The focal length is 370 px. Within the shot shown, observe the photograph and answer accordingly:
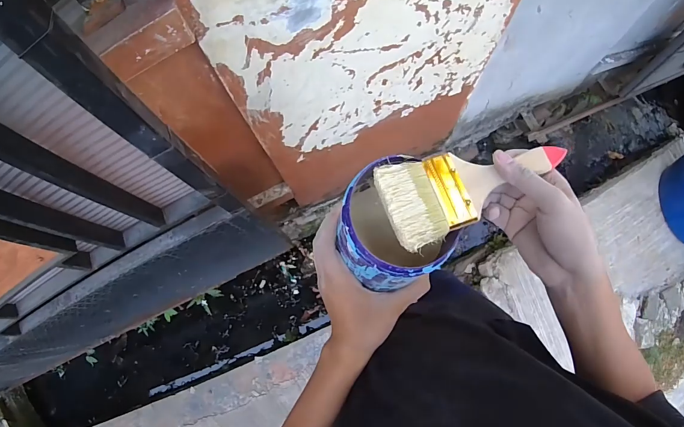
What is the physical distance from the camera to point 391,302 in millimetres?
377

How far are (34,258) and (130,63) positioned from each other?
0.378m

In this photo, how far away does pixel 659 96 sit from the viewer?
1837 millimetres

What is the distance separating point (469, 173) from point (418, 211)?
0.060 meters

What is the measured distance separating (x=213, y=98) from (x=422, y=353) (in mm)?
535

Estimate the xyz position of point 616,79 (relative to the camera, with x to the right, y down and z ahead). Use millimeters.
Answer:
(1583, -813, 1615)

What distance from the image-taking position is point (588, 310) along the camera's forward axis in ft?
0.918

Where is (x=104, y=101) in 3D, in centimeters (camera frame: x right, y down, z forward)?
(-22.6, -10.8, 28.7)

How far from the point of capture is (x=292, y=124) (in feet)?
2.686

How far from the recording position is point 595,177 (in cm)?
176.8

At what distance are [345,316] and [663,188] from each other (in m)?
1.913

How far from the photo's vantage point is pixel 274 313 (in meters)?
1.687

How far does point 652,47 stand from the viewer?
4.027ft

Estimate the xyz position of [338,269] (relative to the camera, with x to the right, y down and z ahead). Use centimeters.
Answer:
(-0.4, 5.5, 36.2)

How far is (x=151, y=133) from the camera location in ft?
1.233

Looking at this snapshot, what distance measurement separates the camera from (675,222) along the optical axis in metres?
1.261
